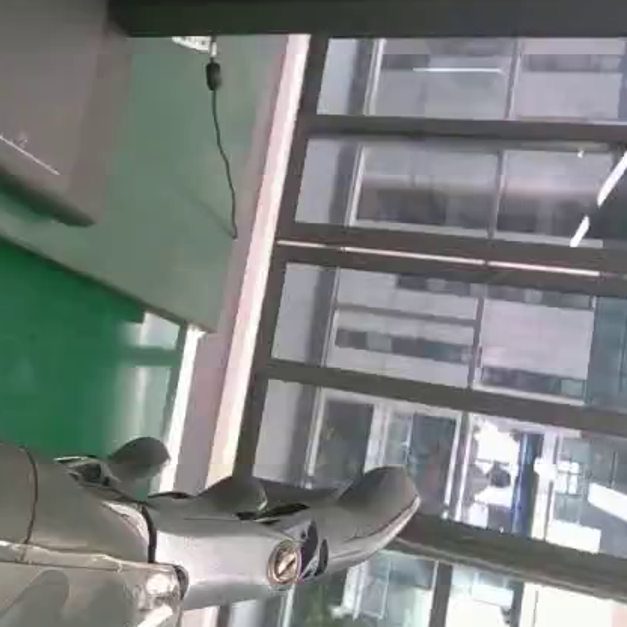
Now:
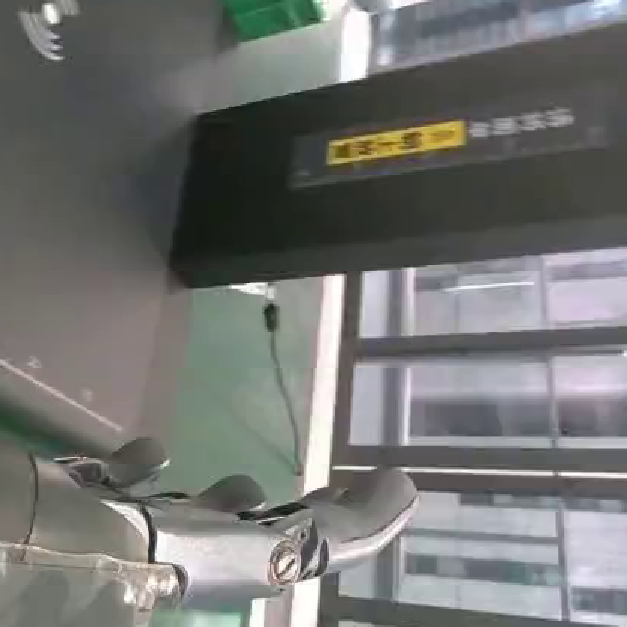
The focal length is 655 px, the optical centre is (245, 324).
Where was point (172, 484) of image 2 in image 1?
[109, 234]
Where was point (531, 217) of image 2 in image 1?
out of view
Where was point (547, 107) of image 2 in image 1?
out of view
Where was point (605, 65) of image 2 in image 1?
out of view
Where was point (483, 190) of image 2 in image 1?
out of view
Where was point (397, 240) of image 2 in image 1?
[339, 1]
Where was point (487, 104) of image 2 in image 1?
out of view
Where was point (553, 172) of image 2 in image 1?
out of view
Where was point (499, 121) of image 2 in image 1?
out of view
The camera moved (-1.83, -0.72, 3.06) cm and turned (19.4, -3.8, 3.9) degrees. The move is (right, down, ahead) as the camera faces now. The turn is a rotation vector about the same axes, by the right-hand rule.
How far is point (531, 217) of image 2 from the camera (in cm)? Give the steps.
Same point in image 1: out of view, so can't triangulate
Estimated depth ≈ 37.3 cm
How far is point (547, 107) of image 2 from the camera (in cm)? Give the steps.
Same point in image 1: out of view, so can't triangulate
Estimated depth ≈ 39.7 cm
